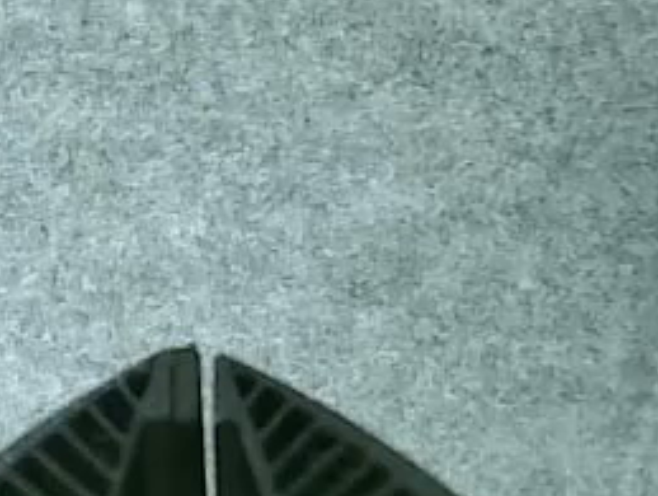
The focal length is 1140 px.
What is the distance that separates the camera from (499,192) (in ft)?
0.863

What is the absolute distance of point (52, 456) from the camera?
0.118m

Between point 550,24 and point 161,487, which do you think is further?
point 550,24

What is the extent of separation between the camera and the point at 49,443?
120 mm

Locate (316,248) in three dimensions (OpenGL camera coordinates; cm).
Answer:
(-0.3, 0.0, -27.2)

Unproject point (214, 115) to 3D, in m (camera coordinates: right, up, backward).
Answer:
(-0.028, 0.032, -0.279)

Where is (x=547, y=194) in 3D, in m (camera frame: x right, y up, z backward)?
(0.049, 0.012, -0.261)

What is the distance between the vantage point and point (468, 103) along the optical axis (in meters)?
0.265

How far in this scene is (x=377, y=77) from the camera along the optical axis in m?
0.270

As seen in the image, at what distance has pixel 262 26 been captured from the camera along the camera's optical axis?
0.277m

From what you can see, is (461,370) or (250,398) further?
(461,370)

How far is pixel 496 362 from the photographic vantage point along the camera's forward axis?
262 mm

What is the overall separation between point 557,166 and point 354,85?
2.00 inches

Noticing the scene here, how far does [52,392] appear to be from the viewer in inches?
11.28

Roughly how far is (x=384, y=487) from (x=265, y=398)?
0.95 inches

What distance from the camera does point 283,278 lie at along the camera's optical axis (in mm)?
273

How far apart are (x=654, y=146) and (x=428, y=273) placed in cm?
5.7

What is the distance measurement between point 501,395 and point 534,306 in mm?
21

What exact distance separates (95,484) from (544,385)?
0.529ft

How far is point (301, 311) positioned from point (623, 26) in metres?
0.098

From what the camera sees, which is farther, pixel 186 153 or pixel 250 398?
pixel 186 153
